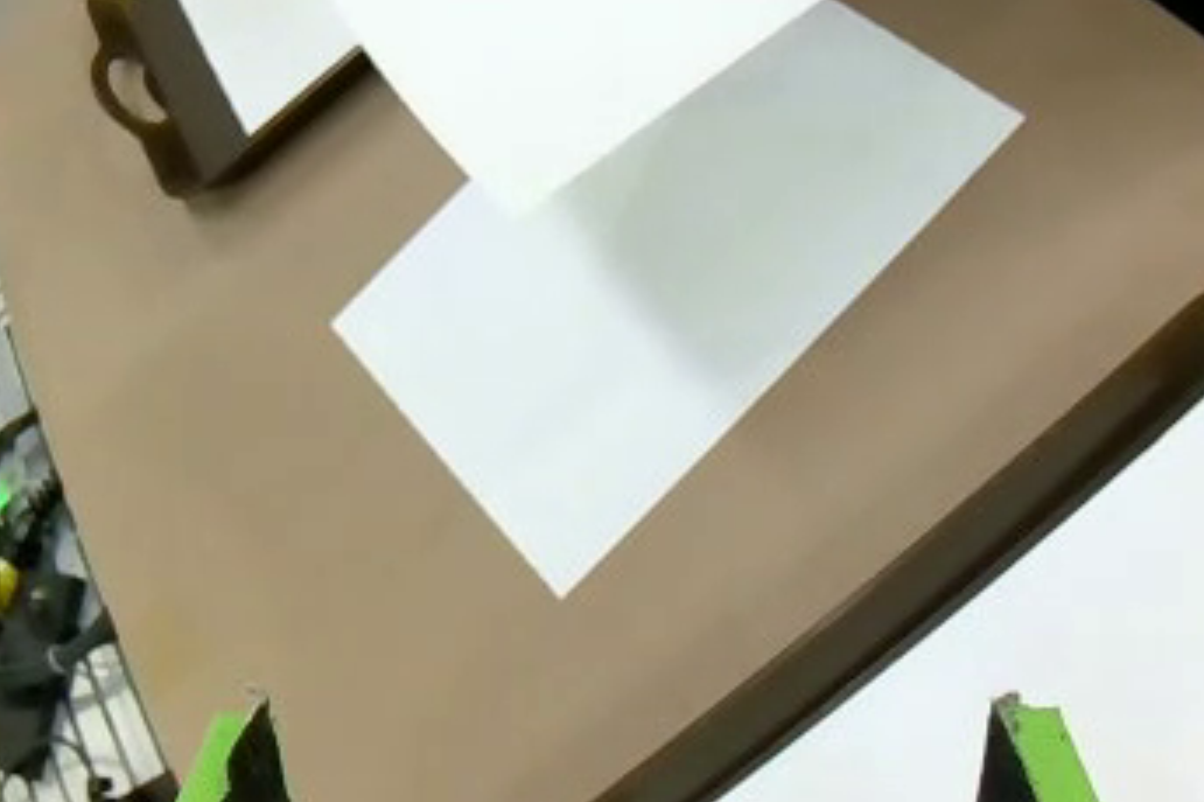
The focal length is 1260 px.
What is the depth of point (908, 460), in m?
0.501
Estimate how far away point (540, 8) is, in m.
0.418
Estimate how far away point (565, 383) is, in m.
0.578
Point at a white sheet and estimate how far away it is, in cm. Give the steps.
Location: (572, 344)
Edges: (444, 460), (877, 26)
Size in pixels = √((877 − 444)² + (460 − 26)²) = 613 px
Real size ≈ 29.4 cm
Depth = focal length × real size ÷ size in pixels = 1260 × 29.4 ÷ 613 = 60.4 cm
